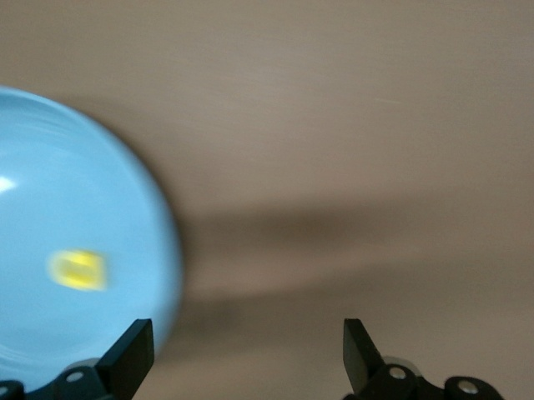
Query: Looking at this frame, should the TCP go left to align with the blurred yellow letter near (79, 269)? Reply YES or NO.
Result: YES
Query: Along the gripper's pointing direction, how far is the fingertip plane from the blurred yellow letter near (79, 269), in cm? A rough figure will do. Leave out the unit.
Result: 5
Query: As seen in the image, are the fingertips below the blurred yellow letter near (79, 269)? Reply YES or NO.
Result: YES
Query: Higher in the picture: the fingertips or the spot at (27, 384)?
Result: the fingertips
